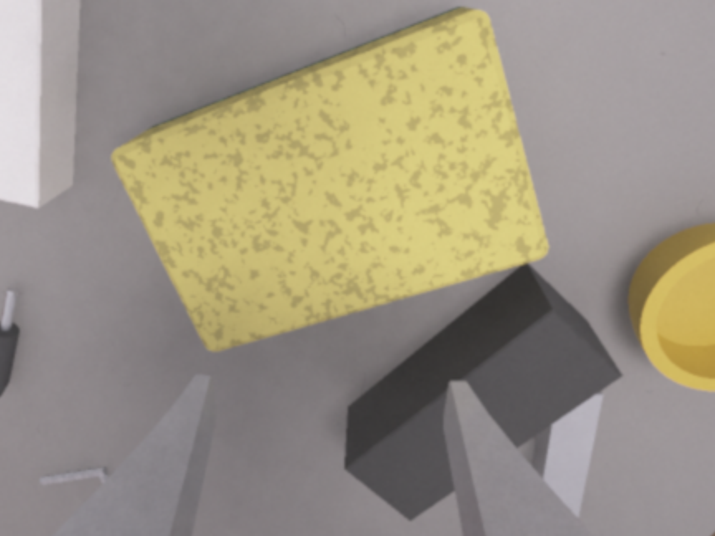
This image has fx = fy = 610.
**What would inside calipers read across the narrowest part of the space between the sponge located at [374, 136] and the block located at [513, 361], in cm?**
1.5

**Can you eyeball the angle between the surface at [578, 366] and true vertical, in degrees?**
90

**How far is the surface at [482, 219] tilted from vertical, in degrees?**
90

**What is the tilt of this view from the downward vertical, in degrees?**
25

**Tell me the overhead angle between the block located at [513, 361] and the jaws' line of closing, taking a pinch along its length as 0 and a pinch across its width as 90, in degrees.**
48

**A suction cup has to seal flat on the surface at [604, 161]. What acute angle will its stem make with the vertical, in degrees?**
0

